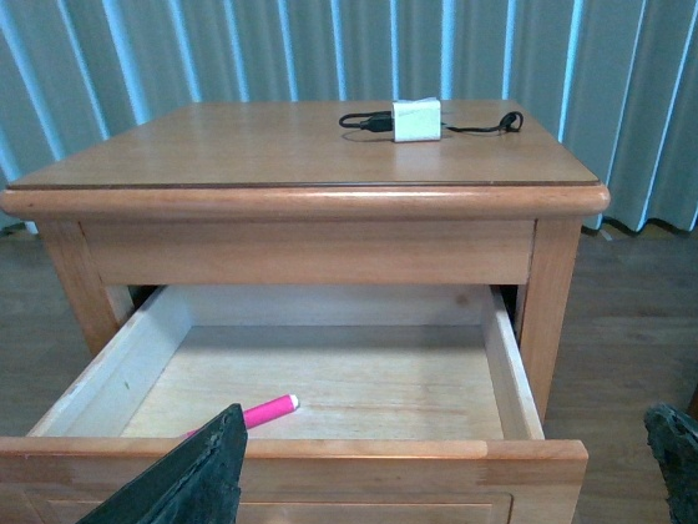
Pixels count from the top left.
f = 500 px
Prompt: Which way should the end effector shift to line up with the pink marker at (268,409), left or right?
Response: Left.

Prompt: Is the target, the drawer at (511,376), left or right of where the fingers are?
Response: Right.

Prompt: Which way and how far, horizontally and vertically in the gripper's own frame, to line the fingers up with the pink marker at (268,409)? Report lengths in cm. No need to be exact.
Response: Left: 12 centimeters, then down: 23 centimeters.

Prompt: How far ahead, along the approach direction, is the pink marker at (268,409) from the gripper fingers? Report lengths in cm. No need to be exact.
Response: Around 25 centimeters.

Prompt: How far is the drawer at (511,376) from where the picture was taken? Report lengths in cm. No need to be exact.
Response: Around 38 centimeters.

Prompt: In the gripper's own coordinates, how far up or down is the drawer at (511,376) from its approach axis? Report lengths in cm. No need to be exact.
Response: Down: 17 centimeters.

